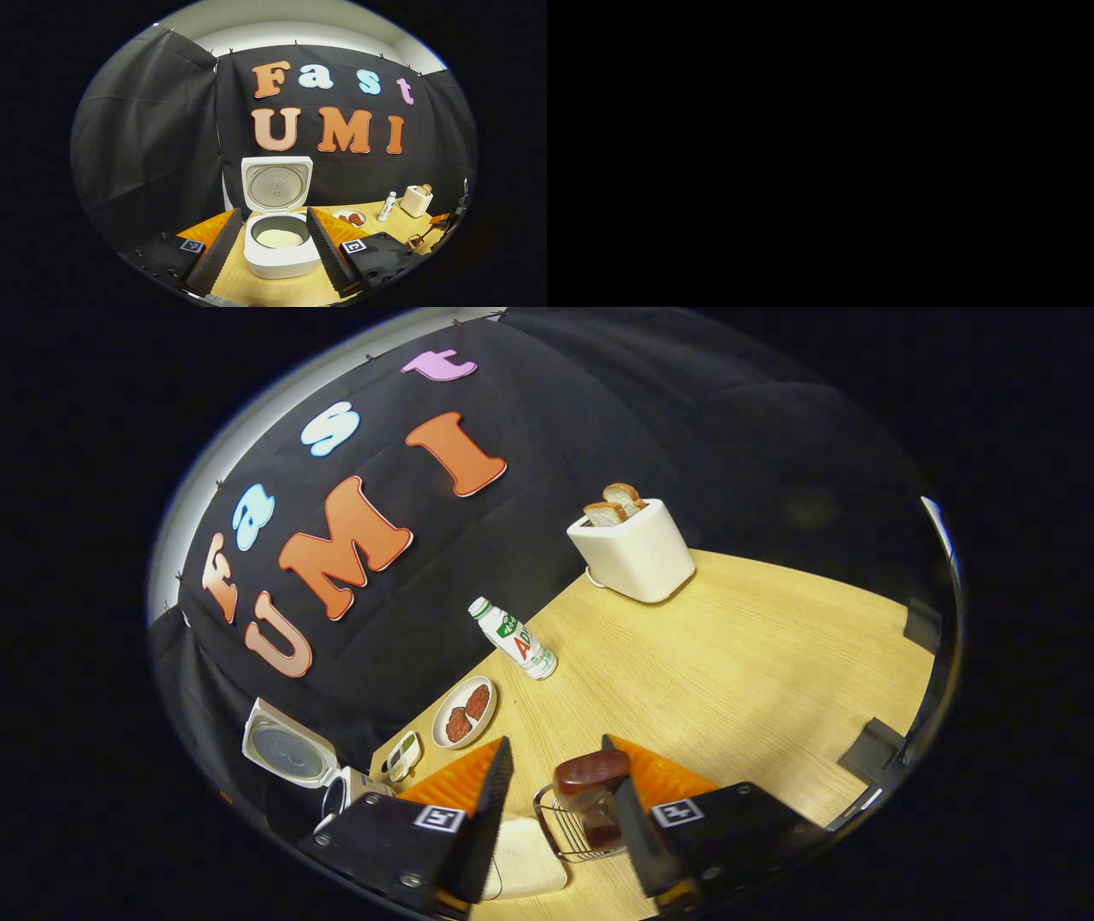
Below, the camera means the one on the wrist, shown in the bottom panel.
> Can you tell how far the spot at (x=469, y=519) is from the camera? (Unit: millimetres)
About 677 millimetres.
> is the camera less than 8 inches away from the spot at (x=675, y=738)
Nope.
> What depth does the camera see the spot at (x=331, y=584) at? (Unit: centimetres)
About 60.2 centimetres.
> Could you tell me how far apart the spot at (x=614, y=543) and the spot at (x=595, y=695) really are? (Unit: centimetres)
About 24.9 centimetres.
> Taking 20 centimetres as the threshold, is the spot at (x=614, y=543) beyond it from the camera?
Yep.
